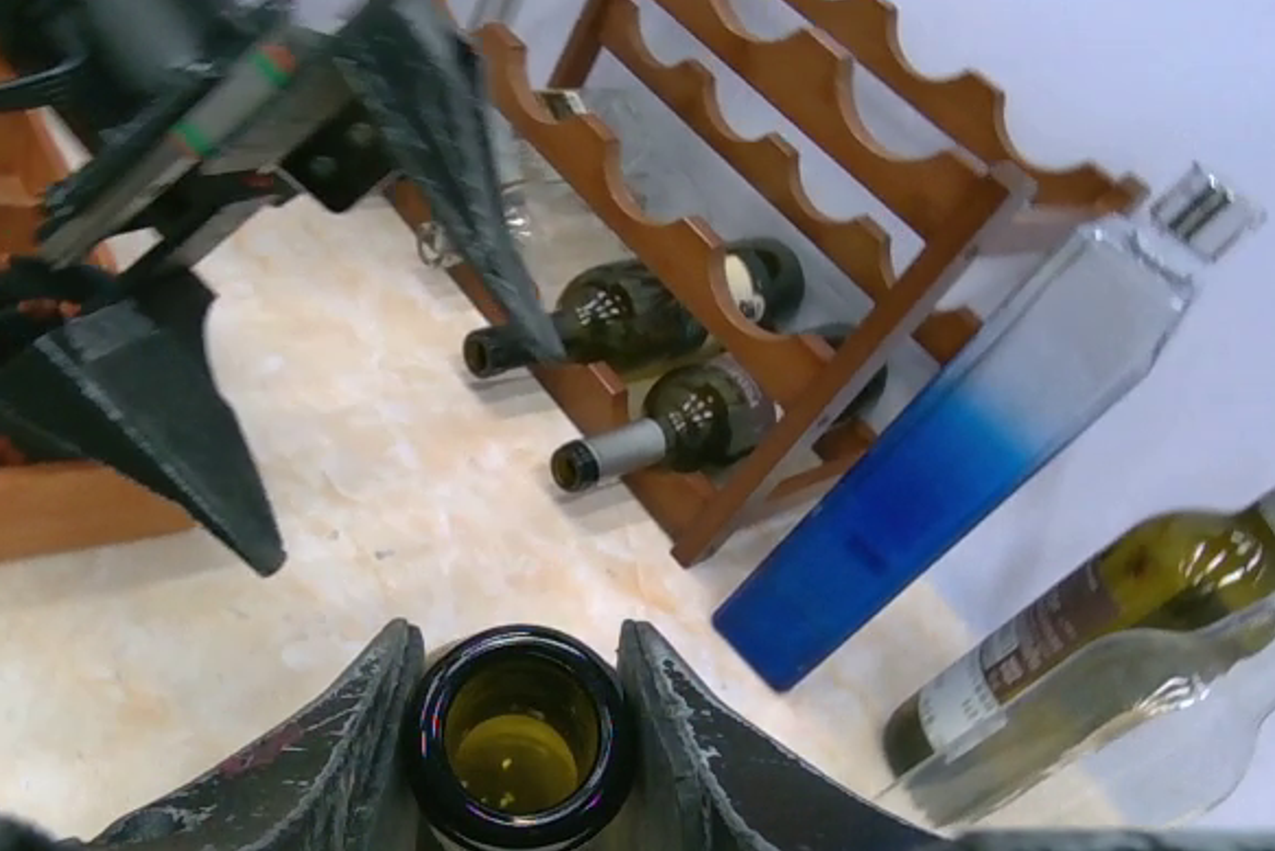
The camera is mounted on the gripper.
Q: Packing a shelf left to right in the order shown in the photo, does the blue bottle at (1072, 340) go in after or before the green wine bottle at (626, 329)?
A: After
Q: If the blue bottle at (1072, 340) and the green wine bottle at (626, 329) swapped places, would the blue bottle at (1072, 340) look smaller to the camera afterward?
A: Yes
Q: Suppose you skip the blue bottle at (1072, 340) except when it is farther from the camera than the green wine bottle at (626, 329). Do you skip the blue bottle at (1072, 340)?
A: Yes
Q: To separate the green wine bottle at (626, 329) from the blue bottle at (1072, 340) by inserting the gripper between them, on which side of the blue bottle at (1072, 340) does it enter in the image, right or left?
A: Left
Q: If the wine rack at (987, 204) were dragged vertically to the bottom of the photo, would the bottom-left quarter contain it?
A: No
